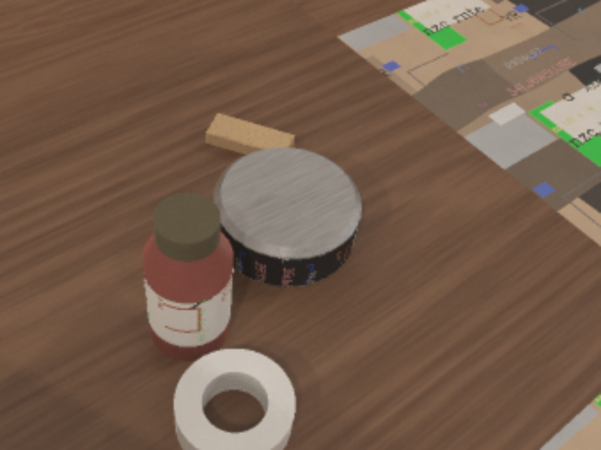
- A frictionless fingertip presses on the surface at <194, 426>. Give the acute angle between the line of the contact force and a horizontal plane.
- 89 deg
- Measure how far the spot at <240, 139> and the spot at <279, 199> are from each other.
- 8.1 cm
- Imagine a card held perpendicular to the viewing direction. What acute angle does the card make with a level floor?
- 41 deg
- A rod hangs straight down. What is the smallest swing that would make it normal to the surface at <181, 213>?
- 0 deg
